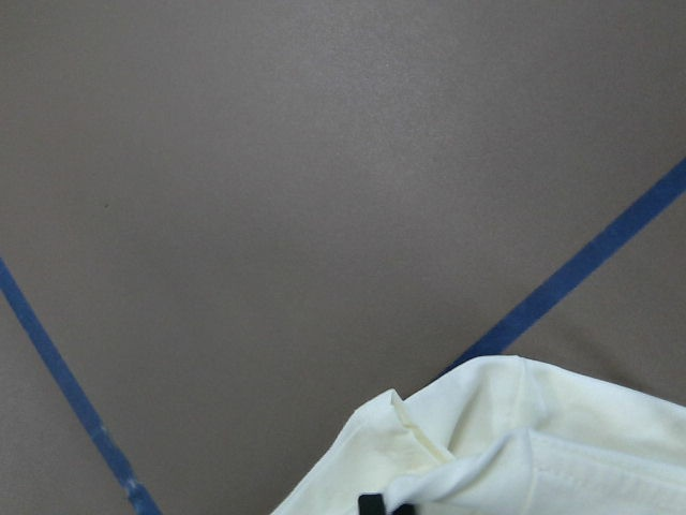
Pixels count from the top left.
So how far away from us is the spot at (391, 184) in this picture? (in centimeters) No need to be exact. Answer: 23
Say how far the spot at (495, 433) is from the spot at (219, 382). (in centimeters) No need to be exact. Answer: 13
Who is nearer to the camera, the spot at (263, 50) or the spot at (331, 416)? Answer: spot at (331, 416)
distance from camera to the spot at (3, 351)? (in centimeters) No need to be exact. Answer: 27
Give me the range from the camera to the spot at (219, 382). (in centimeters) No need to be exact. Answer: 24
